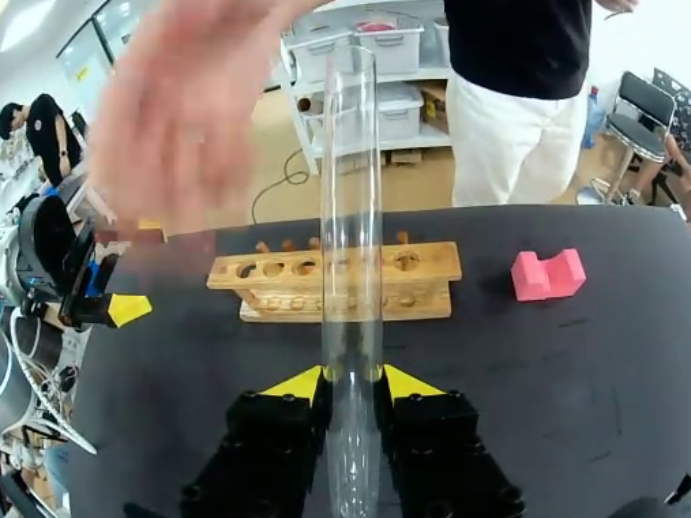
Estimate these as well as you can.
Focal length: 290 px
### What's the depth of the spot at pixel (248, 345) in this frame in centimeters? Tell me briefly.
Close to 31.2 cm.

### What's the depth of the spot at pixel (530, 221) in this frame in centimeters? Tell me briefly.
Close to 33.5 cm.

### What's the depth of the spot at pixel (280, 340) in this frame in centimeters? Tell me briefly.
Close to 31.0 cm.

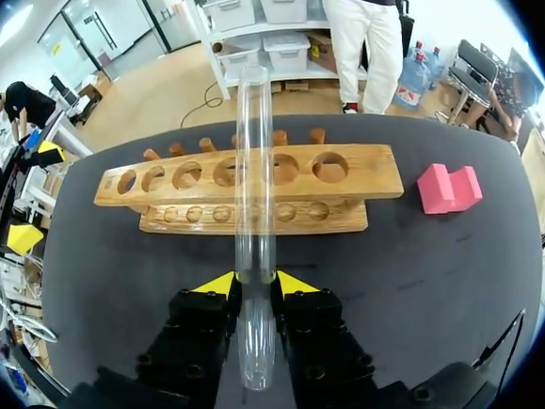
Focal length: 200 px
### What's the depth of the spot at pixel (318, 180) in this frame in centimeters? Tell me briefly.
Close to 10.8 cm.

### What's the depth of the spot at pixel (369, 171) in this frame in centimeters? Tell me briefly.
Close to 10.6 cm.

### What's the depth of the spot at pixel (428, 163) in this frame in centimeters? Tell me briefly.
Close to 19.5 cm.

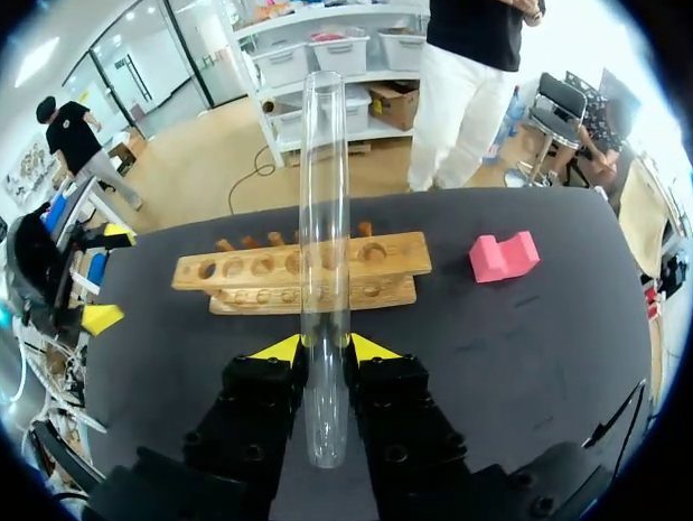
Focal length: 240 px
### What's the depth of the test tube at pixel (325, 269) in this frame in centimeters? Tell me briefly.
Close to 9.8 cm.

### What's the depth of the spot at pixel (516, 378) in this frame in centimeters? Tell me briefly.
Close to 19.0 cm.

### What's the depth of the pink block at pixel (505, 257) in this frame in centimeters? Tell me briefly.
Close to 24.0 cm.

